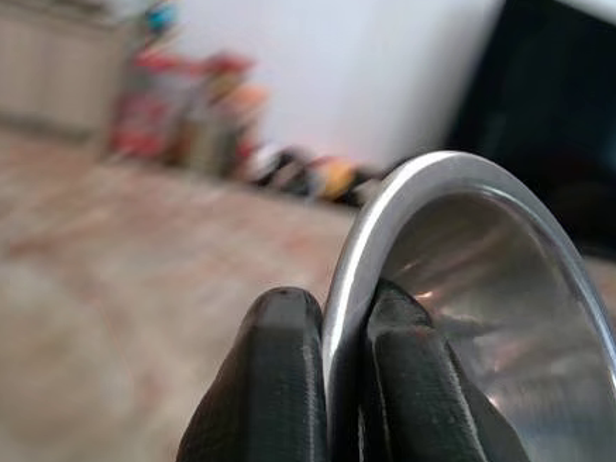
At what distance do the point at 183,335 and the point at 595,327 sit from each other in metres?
0.318

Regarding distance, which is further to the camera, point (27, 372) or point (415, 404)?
point (27, 372)

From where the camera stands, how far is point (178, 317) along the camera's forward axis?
0.449 m

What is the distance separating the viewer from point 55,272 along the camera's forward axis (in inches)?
18.07

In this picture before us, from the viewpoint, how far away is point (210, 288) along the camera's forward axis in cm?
51.3

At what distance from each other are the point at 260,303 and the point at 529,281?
10.7 cm

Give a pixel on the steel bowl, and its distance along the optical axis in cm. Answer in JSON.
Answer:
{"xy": [506, 352], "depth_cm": 16.8}

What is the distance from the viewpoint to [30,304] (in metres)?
0.404

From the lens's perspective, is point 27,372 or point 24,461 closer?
point 24,461

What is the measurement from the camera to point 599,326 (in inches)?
6.66

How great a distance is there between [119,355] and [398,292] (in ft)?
1.074

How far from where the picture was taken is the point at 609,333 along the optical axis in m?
0.170

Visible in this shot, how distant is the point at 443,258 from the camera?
6.05 inches

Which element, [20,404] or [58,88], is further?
[58,88]

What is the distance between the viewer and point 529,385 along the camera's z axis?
0.551 ft

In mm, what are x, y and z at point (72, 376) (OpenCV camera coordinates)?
(-146, 90, 342)

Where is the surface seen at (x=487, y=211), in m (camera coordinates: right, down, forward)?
(0.045, -0.005, 0.147)

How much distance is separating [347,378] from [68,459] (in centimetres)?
25.8
